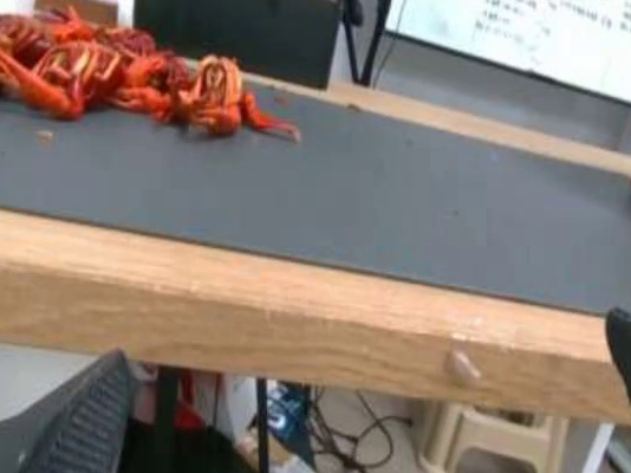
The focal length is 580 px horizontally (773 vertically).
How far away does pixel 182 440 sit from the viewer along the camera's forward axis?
1260 mm

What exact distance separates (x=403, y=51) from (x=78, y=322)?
2907 millimetres

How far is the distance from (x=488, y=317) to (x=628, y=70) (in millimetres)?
3138

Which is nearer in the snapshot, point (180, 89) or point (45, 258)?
point (45, 258)

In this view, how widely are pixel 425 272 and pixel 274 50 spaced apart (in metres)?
0.470

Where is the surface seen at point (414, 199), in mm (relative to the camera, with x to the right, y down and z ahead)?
(60, -16, 350)

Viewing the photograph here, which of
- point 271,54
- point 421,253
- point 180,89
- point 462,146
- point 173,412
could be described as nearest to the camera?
point 421,253

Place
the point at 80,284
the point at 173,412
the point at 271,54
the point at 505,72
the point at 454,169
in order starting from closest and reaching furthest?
the point at 80,284
the point at 454,169
the point at 271,54
the point at 173,412
the point at 505,72

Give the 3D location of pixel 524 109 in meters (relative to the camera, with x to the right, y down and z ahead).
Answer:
(1.135, -0.512, 3.161)

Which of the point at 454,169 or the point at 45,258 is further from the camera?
the point at 454,169

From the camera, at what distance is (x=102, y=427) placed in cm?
10.4

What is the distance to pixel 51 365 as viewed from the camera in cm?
88.2

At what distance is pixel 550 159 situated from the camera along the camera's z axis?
26.18 inches

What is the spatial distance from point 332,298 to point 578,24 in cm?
296.3

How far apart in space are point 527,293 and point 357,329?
0.321ft

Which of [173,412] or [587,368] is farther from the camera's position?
[173,412]

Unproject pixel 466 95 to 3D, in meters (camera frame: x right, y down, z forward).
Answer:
(0.797, -0.553, 3.080)

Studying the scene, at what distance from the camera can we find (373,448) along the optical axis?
5.064 feet

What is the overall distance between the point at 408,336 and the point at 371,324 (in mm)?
14

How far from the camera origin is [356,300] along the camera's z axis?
21.1 cm

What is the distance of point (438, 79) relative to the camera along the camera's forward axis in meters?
3.027

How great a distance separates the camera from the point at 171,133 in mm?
343

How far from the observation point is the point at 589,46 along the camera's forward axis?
2.831m
